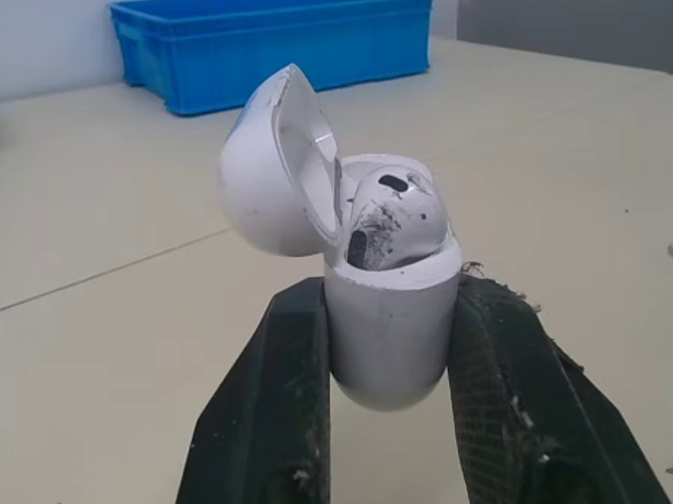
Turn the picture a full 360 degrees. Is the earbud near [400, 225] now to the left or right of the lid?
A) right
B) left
A)
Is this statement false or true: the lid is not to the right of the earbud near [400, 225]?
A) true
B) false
A)
